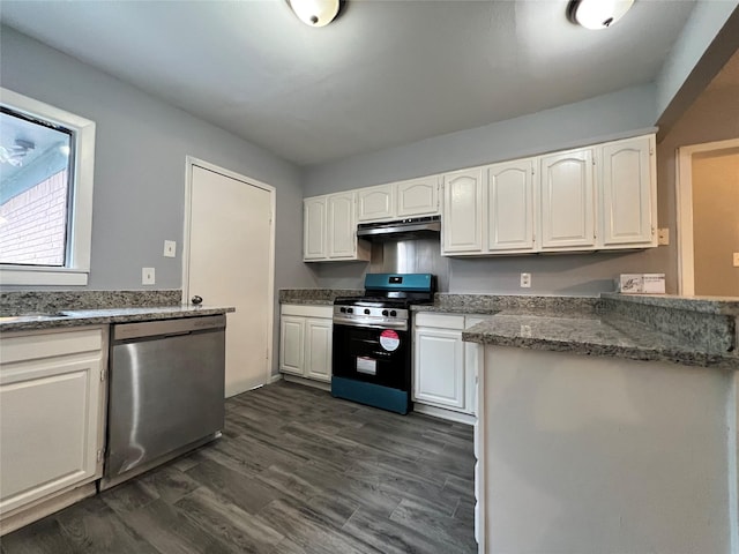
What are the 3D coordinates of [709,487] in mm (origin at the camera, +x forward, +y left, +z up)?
(786, -914, -566)

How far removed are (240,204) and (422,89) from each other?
192 cm

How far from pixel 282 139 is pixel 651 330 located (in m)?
3.09

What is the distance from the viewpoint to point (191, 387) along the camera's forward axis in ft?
5.95

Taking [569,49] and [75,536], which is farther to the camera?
[569,49]

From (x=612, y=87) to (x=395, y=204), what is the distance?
1.82 metres

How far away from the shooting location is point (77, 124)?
6.07ft

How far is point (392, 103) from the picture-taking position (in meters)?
2.31

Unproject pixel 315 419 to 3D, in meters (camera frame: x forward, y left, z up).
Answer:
(2.29, 0.42, -1.12)

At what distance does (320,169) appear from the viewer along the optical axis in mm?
3547

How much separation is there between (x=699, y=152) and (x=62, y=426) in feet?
13.5

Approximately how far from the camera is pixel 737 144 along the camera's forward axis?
6.57ft

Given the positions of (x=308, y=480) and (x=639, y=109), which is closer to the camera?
(x=308, y=480)

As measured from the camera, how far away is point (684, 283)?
2.04 m

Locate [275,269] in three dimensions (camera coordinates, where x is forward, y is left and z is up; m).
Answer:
(3.22, 1.04, 0.08)

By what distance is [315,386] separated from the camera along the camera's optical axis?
3.05m

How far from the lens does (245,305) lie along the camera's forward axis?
9.54 feet

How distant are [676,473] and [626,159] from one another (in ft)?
6.69

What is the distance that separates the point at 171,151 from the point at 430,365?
8.90 ft

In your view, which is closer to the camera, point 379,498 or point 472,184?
point 379,498

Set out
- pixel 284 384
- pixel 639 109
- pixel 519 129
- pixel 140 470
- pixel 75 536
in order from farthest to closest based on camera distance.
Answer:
pixel 284 384 > pixel 519 129 > pixel 639 109 > pixel 140 470 > pixel 75 536

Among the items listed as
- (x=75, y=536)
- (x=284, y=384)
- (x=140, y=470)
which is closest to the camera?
(x=75, y=536)

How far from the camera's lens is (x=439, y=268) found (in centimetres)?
298
